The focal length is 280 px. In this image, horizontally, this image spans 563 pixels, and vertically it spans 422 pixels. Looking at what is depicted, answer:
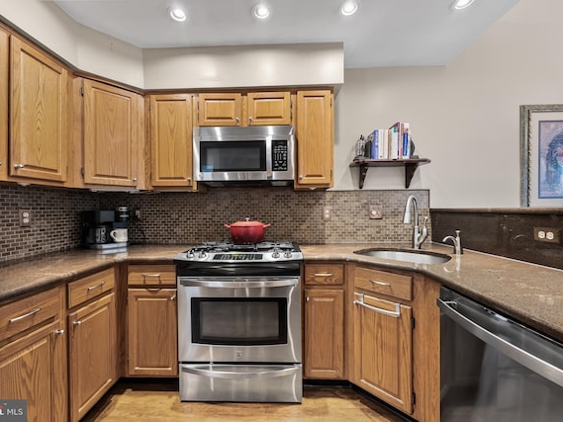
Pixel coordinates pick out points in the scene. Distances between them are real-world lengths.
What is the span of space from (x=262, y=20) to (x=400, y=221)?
1875mm

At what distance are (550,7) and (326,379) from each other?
3.50 m

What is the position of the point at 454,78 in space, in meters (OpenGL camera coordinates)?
(1.49, 1.14, -2.45)

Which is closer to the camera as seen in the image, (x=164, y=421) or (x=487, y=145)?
(x=164, y=421)

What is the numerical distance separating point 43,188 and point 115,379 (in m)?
1.36

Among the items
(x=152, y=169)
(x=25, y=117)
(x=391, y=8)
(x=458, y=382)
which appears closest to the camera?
(x=458, y=382)

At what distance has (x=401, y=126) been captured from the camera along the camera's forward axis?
7.27ft

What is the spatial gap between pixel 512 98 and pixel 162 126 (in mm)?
2898

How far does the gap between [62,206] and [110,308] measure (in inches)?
37.6

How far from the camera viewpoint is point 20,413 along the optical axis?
1044 millimetres

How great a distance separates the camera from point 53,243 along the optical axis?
199 cm

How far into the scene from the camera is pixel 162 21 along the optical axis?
1.84 m

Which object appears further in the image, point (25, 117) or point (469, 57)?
point (469, 57)

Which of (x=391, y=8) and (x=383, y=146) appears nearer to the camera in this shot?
(x=391, y=8)

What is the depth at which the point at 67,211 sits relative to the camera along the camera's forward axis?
214 cm

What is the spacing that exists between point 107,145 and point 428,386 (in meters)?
2.48

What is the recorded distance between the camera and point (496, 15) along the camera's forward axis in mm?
1812

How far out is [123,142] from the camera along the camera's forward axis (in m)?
2.04

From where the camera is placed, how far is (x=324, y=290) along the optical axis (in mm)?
1882

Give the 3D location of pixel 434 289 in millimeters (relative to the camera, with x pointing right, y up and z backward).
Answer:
(764, -391, -1415)

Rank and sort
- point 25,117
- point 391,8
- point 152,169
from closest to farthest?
point 25,117, point 391,8, point 152,169

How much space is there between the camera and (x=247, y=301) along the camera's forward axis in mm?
1799

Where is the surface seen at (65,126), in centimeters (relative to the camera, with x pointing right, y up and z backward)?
(-140, 55, -178)
